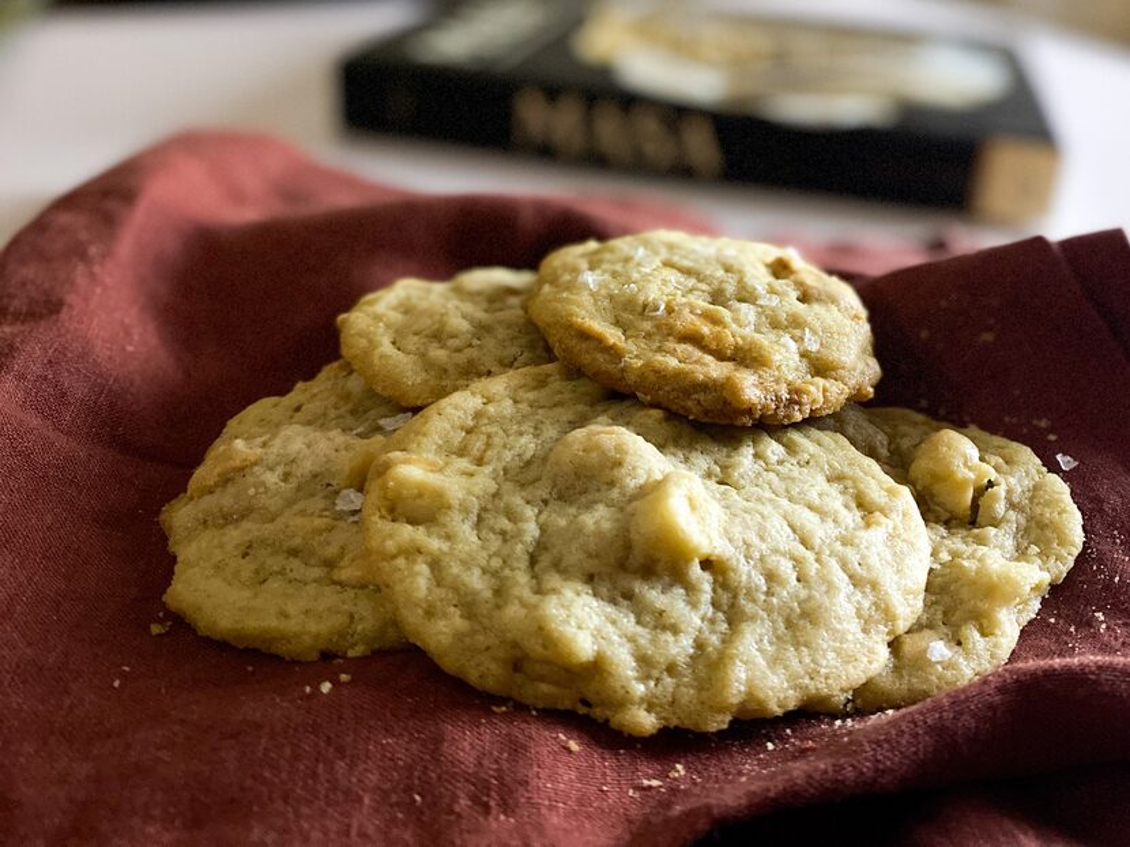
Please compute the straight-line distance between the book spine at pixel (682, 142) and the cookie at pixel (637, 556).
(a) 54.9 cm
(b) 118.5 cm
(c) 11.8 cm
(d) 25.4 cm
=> (d)
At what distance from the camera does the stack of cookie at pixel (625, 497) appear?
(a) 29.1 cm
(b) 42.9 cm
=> (a)
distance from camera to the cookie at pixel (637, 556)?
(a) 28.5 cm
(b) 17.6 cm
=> (a)
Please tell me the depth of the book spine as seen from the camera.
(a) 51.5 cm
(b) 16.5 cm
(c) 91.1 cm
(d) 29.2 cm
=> (a)
